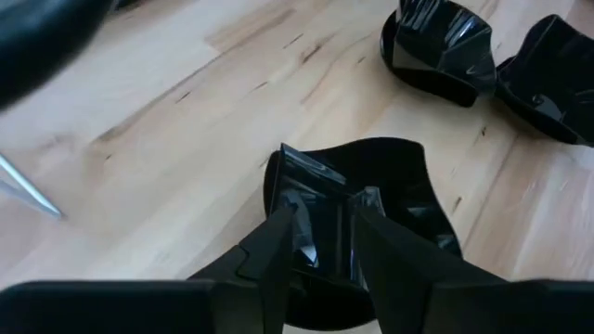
**To get my fingers lined up with the squarish plate located at (372, 186), which way and how far do I move sideways in inches?**
Right: 1.2 inches.

**Tell me the along-axis distance from the gripper's tips to the squarish plate located at (372, 186). (Unit: inches)**
2.1 inches.

